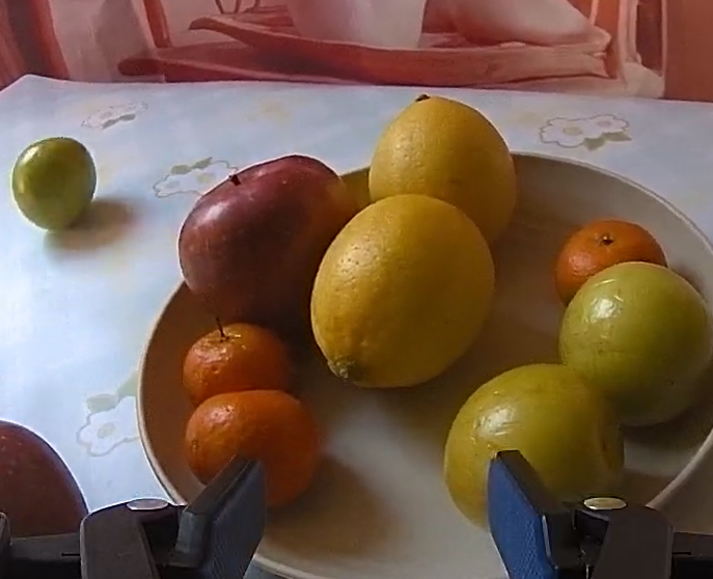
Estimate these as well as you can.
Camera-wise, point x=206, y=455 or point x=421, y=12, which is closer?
Point x=206, y=455
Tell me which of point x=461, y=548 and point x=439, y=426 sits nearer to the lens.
Point x=461, y=548
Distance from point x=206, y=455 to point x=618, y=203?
17.3 cm
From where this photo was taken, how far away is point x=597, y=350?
20.3 cm
